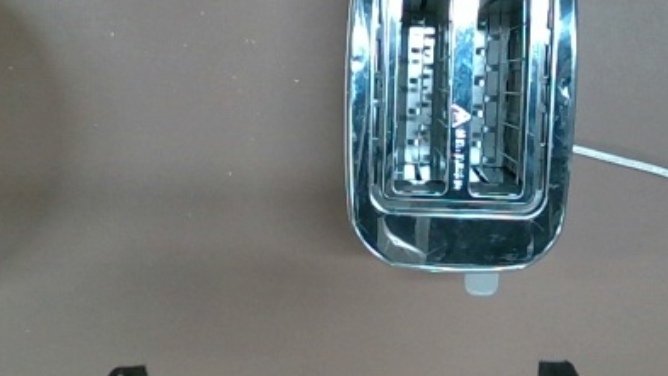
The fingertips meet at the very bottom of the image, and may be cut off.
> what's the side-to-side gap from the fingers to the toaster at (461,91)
right 0.062 meters
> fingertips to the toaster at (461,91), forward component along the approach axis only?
0.285 meters
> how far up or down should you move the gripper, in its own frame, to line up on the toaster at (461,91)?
up 0.057 meters
